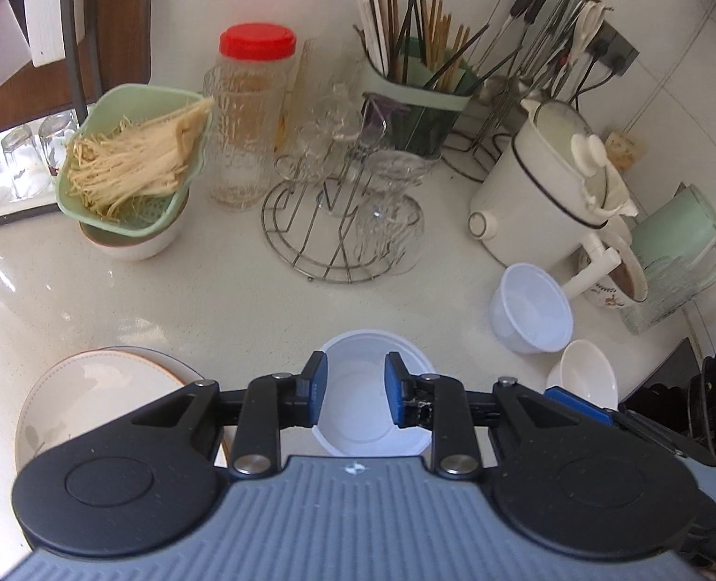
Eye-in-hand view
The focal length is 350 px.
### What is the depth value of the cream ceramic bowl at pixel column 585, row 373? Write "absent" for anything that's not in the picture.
15.3 inches

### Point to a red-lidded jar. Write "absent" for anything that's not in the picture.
column 247, row 121

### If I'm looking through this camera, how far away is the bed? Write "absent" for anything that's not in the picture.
absent

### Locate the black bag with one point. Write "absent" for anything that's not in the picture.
absent

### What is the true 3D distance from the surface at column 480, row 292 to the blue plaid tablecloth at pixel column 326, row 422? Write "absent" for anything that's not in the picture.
absent

